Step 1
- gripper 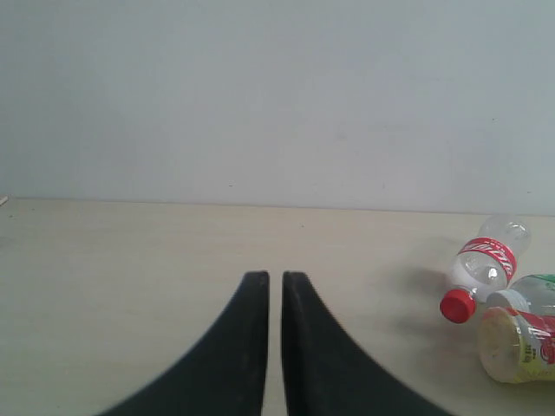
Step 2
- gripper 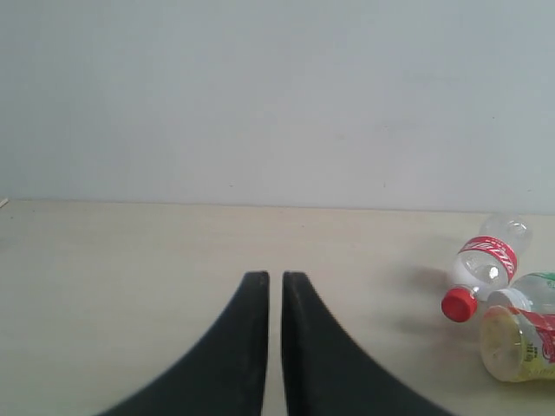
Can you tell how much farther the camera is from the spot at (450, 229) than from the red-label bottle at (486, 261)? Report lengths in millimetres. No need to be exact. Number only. 199
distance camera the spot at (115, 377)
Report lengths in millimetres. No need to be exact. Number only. 377
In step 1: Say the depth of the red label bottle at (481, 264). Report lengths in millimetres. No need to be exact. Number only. 465
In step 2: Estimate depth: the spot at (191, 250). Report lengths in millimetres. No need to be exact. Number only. 575
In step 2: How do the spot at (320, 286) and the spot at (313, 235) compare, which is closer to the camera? spot at (320, 286)
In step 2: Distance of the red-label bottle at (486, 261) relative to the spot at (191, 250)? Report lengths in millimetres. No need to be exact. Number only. 359
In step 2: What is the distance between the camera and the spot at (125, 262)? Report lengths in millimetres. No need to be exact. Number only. 542
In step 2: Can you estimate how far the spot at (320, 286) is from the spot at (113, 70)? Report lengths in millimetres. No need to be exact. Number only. 404
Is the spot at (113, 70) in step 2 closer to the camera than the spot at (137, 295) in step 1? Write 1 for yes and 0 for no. 0
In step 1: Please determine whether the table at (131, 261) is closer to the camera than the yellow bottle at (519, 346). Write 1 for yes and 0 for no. 0
